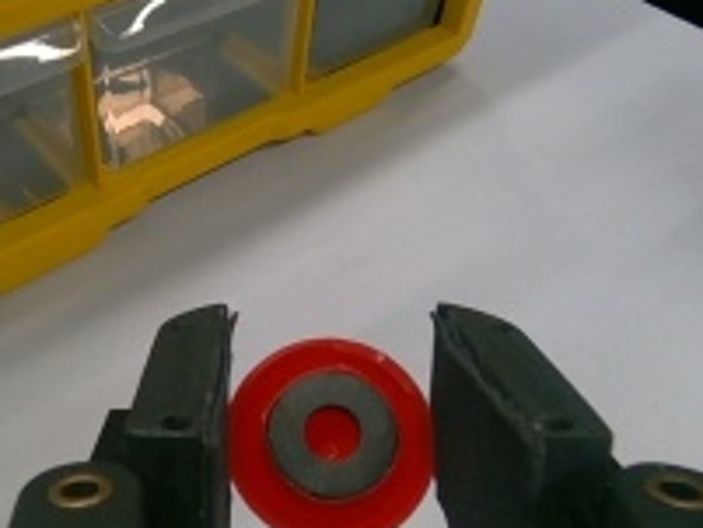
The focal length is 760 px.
**Distance of point (47, 232) from camera < 20 centimeters?**
no

**does the red disc sit further than 20 centimeters away from the lens**
no

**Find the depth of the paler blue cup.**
no paler blue cup in this image

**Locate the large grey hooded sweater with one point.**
not visible

**From the camera, how far is point (344, 250)?**
36.1 centimeters

